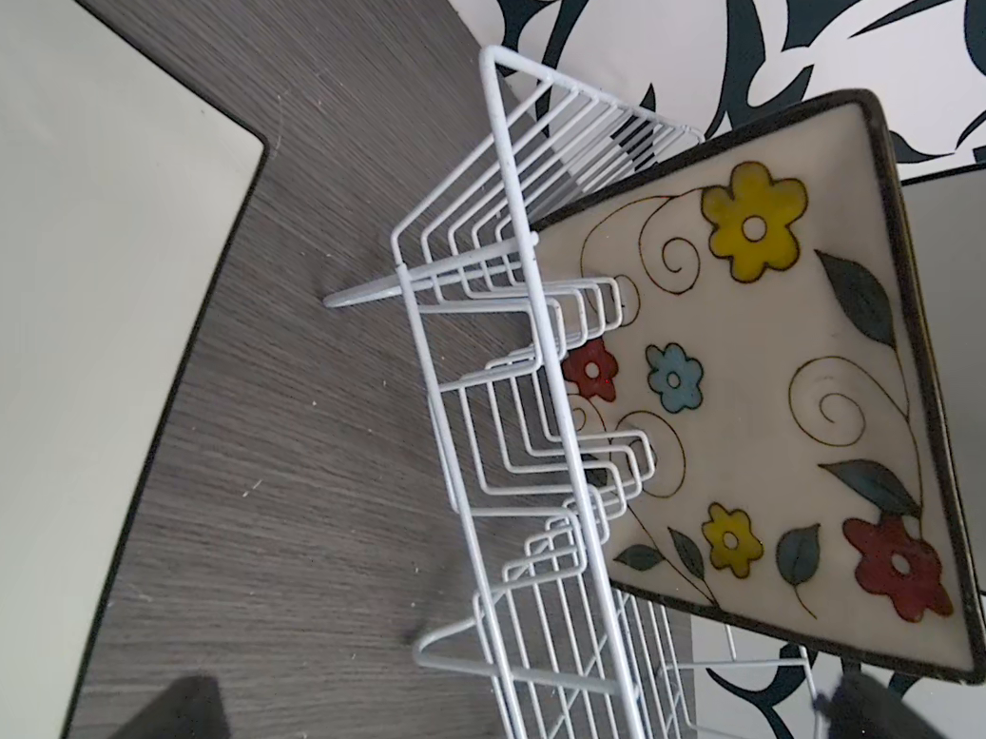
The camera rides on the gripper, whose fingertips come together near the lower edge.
From the wrist camera view, is the flowered plate @ column 766, row 398 on the gripper's left side?

no

In this picture, how far from the camera is the flowered plate @ column 766, row 398? No need to be exact.

11 in

